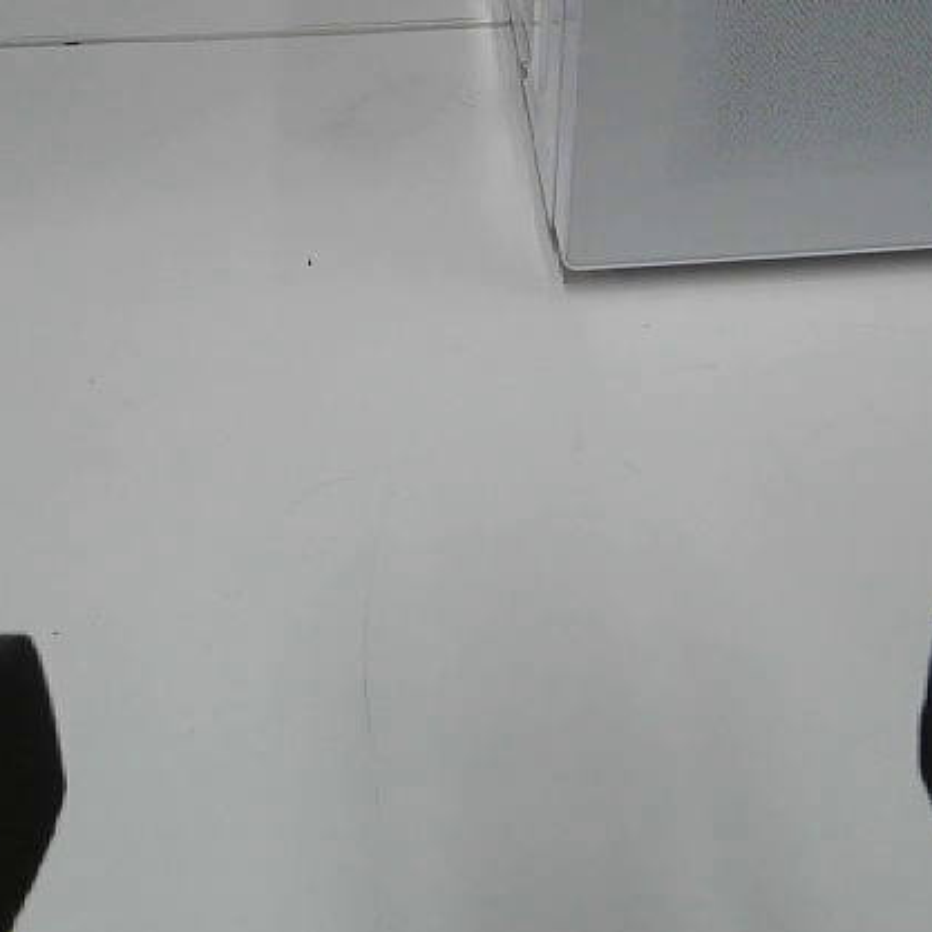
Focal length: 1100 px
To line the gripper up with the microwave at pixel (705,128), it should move 3.8 inches right and 1.9 inches up.
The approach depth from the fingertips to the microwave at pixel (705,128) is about 15.6 inches.
